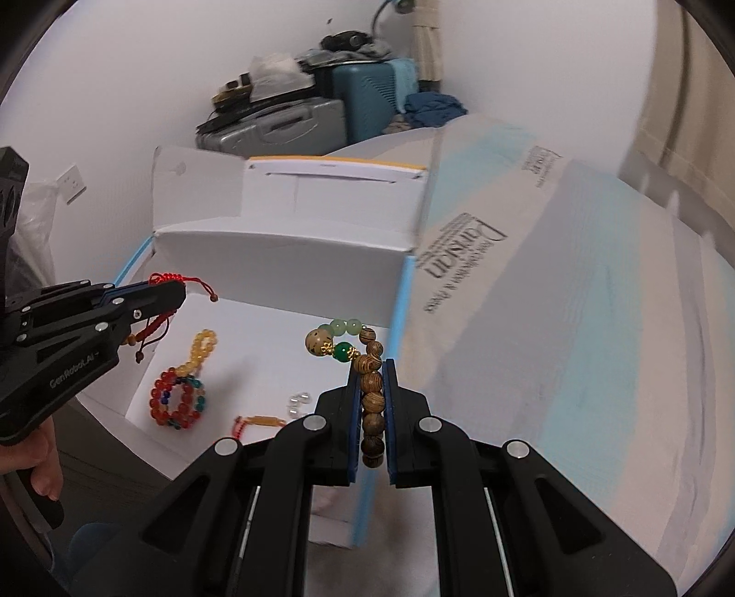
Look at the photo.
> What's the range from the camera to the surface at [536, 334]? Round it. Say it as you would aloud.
Thirty-three centimetres
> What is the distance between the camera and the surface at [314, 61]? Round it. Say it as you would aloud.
Sixty-seven centimetres
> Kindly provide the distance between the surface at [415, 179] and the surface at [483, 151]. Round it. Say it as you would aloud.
Forty-seven centimetres
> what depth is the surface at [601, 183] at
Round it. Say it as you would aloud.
Sixty-four centimetres
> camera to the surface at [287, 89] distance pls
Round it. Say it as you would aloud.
Sixty-four centimetres
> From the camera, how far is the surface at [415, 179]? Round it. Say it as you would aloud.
Forty-four centimetres
